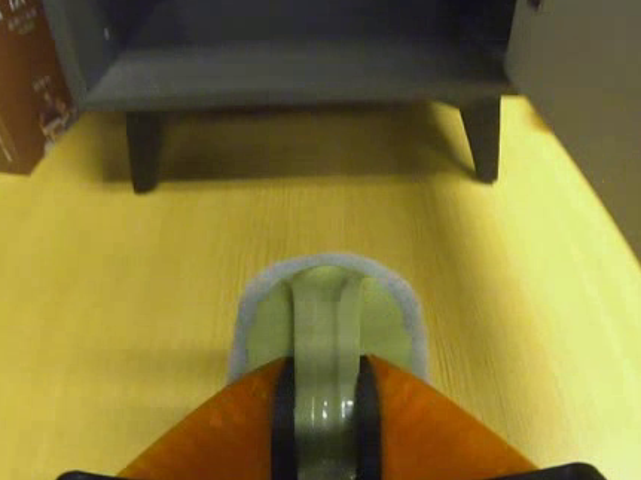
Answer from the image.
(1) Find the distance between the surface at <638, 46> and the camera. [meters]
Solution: It's about 0.176 m away.
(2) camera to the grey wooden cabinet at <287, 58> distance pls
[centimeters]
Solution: I'd say 34.5 cm.
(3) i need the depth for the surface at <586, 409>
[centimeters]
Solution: That's 26.9 cm.
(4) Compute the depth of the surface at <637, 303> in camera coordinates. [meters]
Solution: Roughly 0.318 m from the viewpoint.
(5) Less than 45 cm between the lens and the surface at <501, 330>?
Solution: yes
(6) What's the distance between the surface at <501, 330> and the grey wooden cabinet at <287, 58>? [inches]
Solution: Straight line: 10.9 in.
